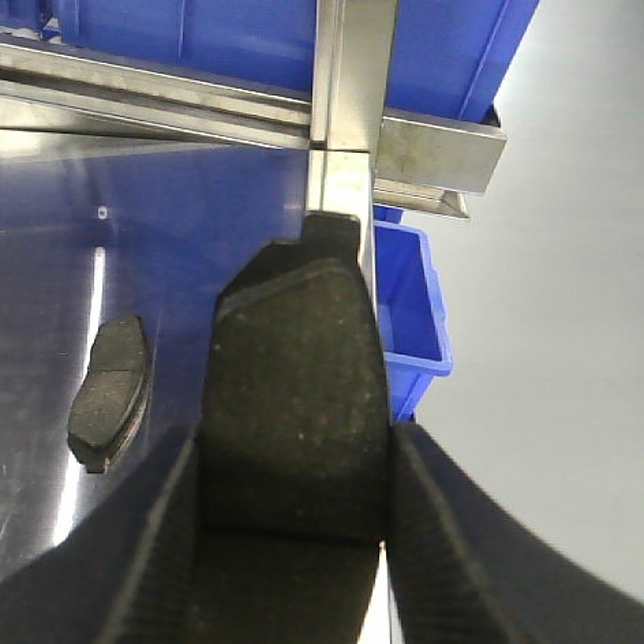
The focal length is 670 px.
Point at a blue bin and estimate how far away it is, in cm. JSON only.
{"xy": [411, 313], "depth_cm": 121.9}
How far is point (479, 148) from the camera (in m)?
0.672
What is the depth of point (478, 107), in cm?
69.2
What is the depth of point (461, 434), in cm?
142.0
